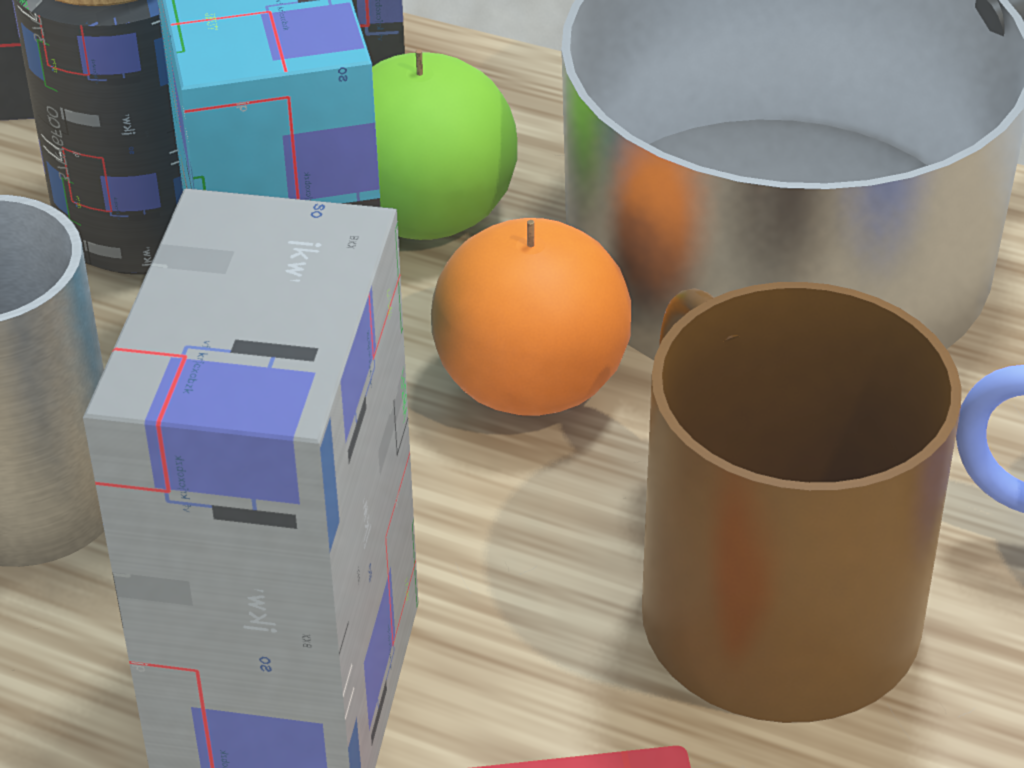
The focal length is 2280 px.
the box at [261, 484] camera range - 58 centimetres.
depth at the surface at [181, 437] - 58 centimetres.
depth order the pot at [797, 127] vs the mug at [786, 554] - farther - The pot.
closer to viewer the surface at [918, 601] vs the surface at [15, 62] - The surface at [918, 601].
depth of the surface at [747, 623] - 69 centimetres.
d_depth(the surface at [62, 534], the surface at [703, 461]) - 11 centimetres.
